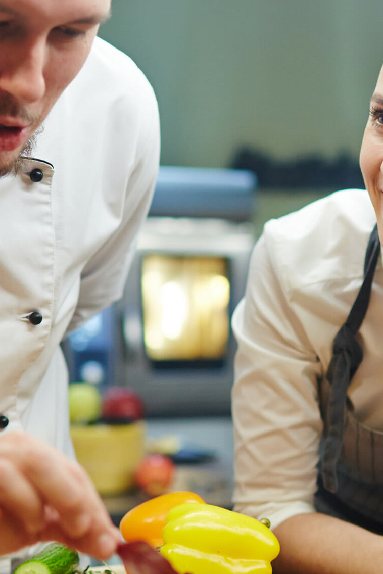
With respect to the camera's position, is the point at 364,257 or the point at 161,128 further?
the point at 161,128

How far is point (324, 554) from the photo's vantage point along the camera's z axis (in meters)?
1.23

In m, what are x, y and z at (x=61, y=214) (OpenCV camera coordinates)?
(-0.18, -0.10, 1.27)

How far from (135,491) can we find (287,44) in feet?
5.94

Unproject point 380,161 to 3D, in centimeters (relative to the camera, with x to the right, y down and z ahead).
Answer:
(26, -17, 124)

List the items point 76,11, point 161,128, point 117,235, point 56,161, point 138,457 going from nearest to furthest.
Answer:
point 76,11, point 56,161, point 117,235, point 138,457, point 161,128

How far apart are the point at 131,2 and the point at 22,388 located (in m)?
2.40

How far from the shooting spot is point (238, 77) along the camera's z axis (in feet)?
11.5

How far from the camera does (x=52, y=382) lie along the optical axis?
1.43m

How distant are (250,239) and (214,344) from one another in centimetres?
43

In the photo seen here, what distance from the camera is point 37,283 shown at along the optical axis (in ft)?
3.97

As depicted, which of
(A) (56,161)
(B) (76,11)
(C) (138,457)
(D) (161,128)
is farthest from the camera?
(D) (161,128)

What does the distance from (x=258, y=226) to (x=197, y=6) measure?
0.85 meters

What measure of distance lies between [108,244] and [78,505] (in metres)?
0.85

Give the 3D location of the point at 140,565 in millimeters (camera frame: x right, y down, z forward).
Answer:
(-44, 239, 754)

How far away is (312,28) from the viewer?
3.48 meters

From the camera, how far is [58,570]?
42.4 inches

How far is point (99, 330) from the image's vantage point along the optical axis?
3198 millimetres

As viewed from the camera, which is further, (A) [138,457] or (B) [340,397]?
(A) [138,457]

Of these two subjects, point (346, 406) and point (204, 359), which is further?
point (204, 359)

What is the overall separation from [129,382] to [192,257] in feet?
1.73

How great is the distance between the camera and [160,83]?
344 cm

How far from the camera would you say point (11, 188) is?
46.3 inches
